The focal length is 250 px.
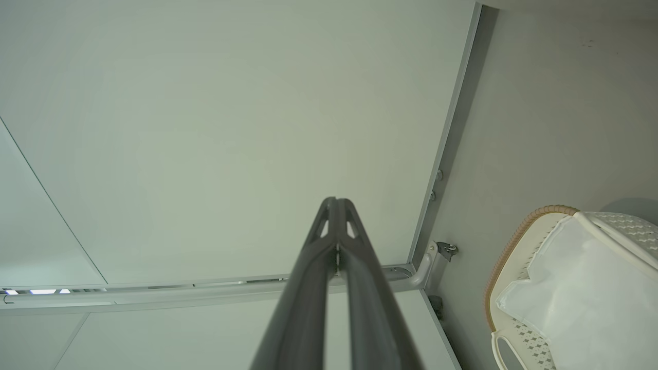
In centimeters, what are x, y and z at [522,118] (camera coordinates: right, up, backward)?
(43.2, 14.5, -55.0)

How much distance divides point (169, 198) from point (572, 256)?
0.955 m

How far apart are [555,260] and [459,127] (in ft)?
1.524

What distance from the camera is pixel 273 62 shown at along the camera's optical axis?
0.607 meters

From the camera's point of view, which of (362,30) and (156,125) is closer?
(362,30)

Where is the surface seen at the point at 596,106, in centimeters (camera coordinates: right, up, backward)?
(44.8, 13.0, -40.0)

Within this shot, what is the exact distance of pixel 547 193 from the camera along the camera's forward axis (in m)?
0.497

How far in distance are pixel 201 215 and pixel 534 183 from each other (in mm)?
894

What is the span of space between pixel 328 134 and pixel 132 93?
0.500m

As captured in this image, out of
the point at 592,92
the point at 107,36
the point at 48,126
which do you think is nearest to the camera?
the point at 592,92

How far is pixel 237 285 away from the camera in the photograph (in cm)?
88.6

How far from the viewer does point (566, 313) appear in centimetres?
40.9

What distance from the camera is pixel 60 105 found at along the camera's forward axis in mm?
595

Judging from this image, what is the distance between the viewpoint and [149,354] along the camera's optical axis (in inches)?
26.39

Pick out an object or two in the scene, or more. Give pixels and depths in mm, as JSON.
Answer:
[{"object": "basket", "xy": [514, 246], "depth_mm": 420}]

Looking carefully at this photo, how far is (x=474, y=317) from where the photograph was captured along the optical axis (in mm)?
735

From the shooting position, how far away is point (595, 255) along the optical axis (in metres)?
0.368

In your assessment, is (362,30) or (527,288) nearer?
(527,288)
